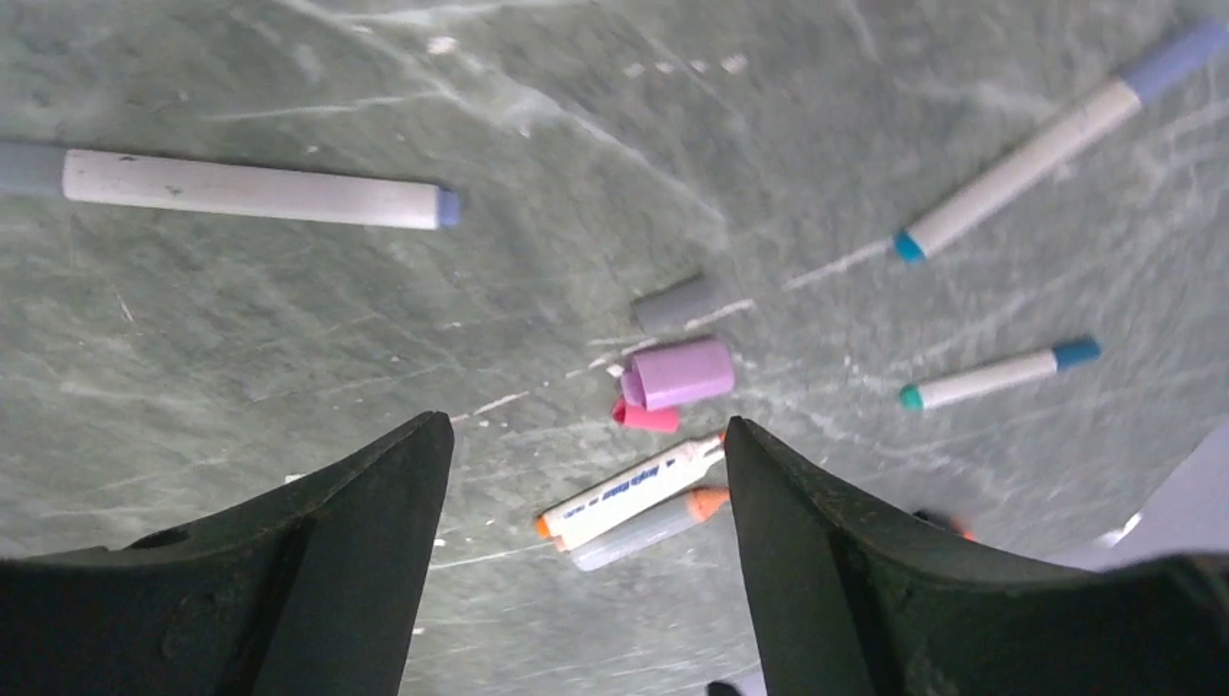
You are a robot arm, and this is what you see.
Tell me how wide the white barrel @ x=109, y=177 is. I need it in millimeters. The white barrel @ x=109, y=177: about 12 millimeters.
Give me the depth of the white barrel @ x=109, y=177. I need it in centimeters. 15.0 centimeters from the camera.
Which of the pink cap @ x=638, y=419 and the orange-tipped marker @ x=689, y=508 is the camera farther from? The orange-tipped marker is farther.
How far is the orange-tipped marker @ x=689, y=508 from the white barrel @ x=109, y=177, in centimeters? 28.8 centimeters
